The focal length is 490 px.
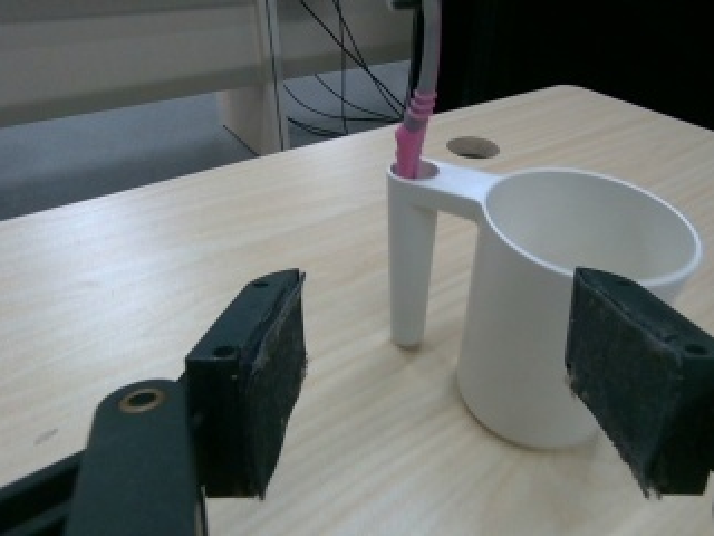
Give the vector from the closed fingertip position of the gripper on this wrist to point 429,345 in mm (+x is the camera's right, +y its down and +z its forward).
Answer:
(19, 33, 140)

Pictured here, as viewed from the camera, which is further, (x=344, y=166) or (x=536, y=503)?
(x=344, y=166)

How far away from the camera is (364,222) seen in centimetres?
34.7

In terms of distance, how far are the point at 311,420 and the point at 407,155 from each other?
123 mm

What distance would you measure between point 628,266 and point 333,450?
0.15 meters

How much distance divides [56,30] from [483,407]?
1.58 metres

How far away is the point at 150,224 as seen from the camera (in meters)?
0.35

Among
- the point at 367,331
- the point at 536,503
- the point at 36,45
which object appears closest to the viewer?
the point at 536,503

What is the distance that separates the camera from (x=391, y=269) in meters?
0.22

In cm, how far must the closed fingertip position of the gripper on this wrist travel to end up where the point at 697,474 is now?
5.9

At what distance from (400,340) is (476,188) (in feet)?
0.32

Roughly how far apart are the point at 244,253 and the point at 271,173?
0.11 metres

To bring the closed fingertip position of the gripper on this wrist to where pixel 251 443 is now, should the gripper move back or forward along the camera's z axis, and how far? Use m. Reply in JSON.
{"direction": "back", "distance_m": 0.039}

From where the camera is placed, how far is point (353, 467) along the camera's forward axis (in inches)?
7.88

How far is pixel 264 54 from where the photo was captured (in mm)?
1606

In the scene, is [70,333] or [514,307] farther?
[70,333]

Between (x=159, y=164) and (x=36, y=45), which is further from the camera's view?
(x=159, y=164)

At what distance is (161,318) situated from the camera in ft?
0.90

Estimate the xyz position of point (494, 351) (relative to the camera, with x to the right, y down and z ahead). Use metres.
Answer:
(0.053, 0.032, 0.182)

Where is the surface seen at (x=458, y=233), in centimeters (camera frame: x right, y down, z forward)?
(7.1, -2.4, 33.2)

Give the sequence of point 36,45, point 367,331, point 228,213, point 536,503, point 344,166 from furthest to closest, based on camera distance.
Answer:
1. point 36,45
2. point 344,166
3. point 228,213
4. point 367,331
5. point 536,503

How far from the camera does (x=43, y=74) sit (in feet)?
4.55

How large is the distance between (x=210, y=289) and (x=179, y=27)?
1.45 metres

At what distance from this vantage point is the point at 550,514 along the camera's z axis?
0.591 ft

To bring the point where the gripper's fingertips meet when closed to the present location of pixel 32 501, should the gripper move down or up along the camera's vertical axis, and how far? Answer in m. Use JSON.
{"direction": "down", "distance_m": 0.021}

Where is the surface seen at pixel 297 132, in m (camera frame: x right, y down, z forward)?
(-0.245, -0.572, 2.083)

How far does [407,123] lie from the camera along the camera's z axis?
176 millimetres
